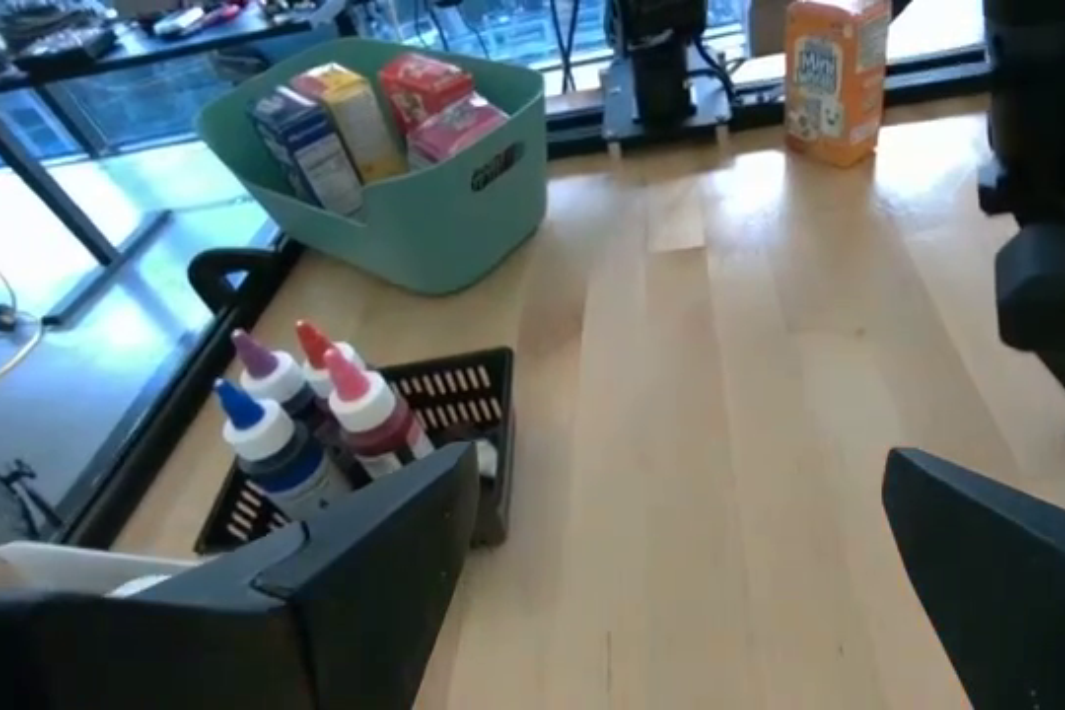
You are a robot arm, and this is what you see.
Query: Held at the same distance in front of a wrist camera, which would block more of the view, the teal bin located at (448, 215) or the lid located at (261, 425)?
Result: the teal bin
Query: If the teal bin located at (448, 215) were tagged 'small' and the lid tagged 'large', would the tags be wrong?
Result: yes
